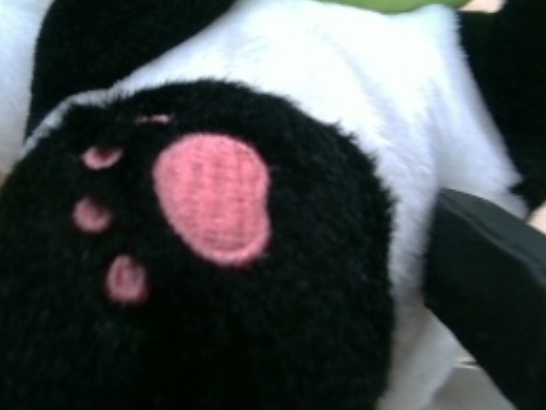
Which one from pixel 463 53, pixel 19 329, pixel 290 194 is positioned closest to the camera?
pixel 19 329

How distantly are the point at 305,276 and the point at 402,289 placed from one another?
0.03 m

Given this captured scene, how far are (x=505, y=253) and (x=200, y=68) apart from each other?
6.4cm

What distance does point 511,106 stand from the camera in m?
0.11

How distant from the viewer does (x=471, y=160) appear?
0.11m

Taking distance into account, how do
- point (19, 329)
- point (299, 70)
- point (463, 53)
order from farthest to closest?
point (463, 53)
point (299, 70)
point (19, 329)

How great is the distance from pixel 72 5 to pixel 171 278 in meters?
0.07

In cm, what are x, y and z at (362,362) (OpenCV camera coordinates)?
(1.3, 2.3, 7.0)

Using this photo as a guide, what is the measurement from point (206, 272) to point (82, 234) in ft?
0.06

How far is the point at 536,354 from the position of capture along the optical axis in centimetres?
6.8

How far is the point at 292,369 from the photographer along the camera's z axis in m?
0.06

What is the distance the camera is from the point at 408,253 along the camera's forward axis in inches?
3.42

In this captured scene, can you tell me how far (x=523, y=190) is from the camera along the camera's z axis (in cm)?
11.3

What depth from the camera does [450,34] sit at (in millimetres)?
115

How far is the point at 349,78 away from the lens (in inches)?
3.82

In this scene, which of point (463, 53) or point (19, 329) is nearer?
point (19, 329)

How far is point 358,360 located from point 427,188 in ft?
0.13

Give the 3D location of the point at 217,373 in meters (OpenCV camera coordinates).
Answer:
(-0.008, 0.023, 0.063)

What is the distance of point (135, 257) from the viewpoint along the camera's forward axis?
0.06m

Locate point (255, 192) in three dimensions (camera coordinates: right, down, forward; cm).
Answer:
(-0.3, -0.2, 7.1)

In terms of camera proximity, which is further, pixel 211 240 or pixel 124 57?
pixel 124 57

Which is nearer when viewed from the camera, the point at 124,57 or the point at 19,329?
the point at 19,329
